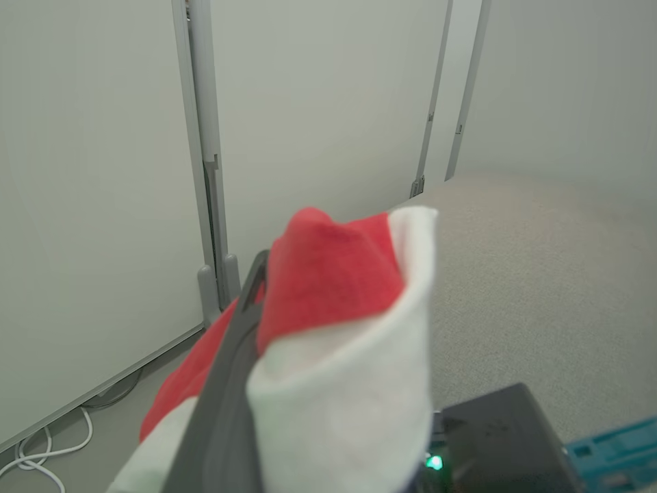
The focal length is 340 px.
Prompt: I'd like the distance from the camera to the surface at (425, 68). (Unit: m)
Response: Depth: 1.244 m.

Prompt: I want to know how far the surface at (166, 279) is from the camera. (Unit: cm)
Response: It's 70.3 cm away.

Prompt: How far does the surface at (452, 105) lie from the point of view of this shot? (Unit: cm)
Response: About 136.4 cm.

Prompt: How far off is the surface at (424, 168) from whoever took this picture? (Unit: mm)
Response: Close to 1564 mm.

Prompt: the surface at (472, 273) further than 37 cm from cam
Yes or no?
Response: yes

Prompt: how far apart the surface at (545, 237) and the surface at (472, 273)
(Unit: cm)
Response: 24.6 cm

